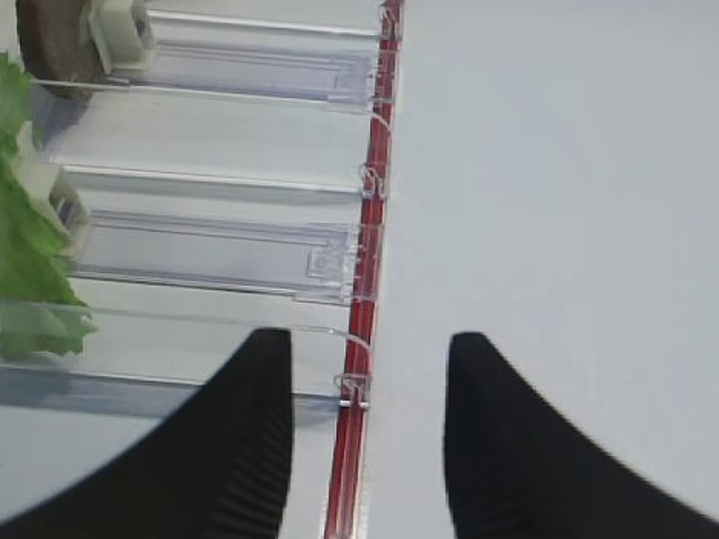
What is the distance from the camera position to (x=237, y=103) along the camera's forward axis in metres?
0.39

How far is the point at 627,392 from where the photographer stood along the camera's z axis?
31.0cm

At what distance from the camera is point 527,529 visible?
0.07 metres

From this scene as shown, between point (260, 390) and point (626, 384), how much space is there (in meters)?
0.25

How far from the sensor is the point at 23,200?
0.25 m

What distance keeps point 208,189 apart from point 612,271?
193 millimetres

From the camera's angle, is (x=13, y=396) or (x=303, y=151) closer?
(x=13, y=396)

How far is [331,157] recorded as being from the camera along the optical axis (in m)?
0.37

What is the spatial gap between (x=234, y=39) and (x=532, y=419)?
37.2 cm

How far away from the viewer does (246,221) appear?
350mm

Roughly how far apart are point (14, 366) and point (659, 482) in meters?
0.26

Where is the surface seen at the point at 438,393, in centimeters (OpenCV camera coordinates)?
(3.2, 5.0, 30.7)

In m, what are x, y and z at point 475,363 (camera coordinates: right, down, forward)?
(0.016, 0.013, 0.105)

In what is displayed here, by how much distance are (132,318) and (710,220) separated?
0.27 meters

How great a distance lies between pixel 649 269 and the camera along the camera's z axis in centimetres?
34.2

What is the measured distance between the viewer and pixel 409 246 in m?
0.34

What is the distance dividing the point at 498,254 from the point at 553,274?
26 millimetres

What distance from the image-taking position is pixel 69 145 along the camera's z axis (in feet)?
1.22

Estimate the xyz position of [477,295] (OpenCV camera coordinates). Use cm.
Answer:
(5.2, 1.2, 33.2)

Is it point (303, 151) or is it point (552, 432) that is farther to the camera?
point (303, 151)

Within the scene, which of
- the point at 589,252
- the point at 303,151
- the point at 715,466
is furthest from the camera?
the point at 303,151

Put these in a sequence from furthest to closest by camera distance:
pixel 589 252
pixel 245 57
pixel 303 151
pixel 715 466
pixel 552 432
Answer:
pixel 245 57 > pixel 303 151 > pixel 589 252 > pixel 715 466 > pixel 552 432
